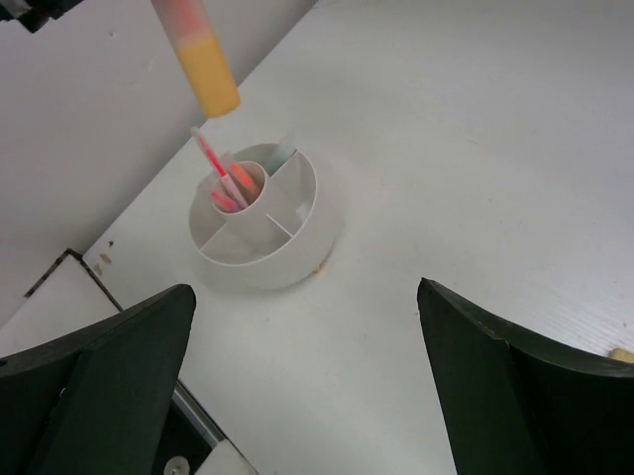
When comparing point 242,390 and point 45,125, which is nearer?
point 242,390

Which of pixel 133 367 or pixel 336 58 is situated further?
pixel 336 58

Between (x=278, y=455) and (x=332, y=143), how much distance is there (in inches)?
14.62

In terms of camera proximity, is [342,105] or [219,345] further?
[342,105]

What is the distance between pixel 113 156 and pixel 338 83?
0.352 m

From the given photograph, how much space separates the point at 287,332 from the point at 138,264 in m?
0.257

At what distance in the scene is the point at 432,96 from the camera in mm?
502

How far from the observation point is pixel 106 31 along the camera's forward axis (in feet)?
1.645

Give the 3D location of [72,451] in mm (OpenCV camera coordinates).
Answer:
(-49, 42, 77)

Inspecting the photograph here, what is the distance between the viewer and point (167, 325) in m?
0.124

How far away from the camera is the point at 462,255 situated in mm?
398

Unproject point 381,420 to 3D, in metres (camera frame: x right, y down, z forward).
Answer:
(0.058, 0.164, 0.356)

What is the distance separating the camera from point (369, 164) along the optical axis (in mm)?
487

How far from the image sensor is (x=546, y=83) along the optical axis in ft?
1.491

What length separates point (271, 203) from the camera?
0.384 m

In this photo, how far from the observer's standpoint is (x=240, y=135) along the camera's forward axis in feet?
1.939

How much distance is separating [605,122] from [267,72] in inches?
18.63

